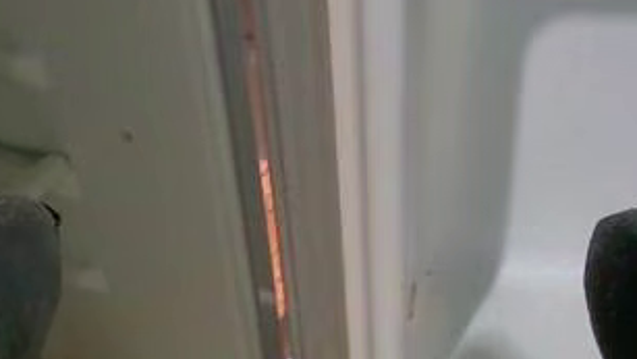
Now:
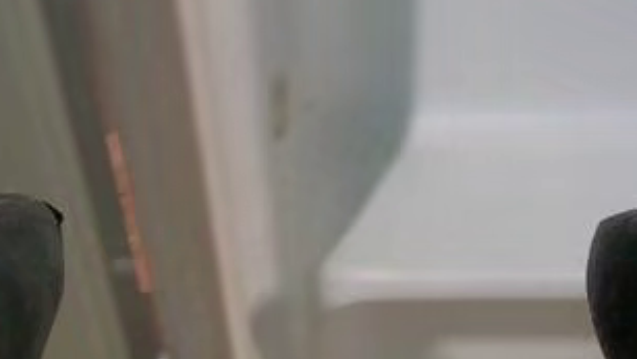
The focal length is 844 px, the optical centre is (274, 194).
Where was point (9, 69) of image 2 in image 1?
[206, 200]
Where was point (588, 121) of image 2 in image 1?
hidden
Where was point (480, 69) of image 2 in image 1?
[552, 240]
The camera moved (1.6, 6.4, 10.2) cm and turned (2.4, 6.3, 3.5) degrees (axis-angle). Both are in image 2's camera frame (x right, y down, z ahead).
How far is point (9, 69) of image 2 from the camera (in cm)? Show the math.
Match in image 1: (206, 200)
Lens distortion: small
With the camera's turn undone = (206, 200) rotated by (-2.4, -6.3, -3.5) degrees = (113, 243)
Parallax in y = 243 − 69 = 174 px
Pixels from centre = 243 − 194 = 49 px
Depth = (focal length × move down − pixels from centre × move ahead) / parallax = (844 × 6.4 − 49 × 10.2) / 174 = (5401.6 − 499.8) / 174 = 4901.8 / 174 = 28.2 cm
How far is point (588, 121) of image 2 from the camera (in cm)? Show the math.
Match in image 1: hidden, so can't triangulate
Estimated depth ≈ 25.0 cm
